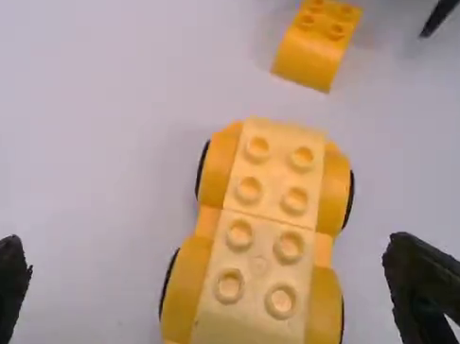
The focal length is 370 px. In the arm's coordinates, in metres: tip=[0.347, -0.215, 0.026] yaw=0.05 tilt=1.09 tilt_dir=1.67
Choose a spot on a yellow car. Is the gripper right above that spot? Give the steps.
Yellow car: at (263, 239)
Going straight down, the gripper lands at: (215, 277)
Offset right in the picture ≈ 0.016 m
Offset up in the picture ≈ 0.011 m
Picture right, in the arm's axes = (cos(yaw), sin(yaw)) = (cos(0.05), sin(0.05)) = (0.999, 0.050)
Picture up, in the arm's axes = (-sin(yaw), cos(yaw)) = (-0.050, 0.999)
Move = offset right * picture right + offset up * picture up = 0.016 * (0.999, 0.050) + 0.011 * (-0.050, 0.999) = (0.015, 0.012) m
Target = tip + move = (0.347, -0.215) + (0.015, 0.012) = (0.362, -0.203) m
Length of the move = sqrt(0.015^2 + 0.012^2) = 0.019 m
Lined up (within 0.02 m)? 0.019 < 0.02, so yes
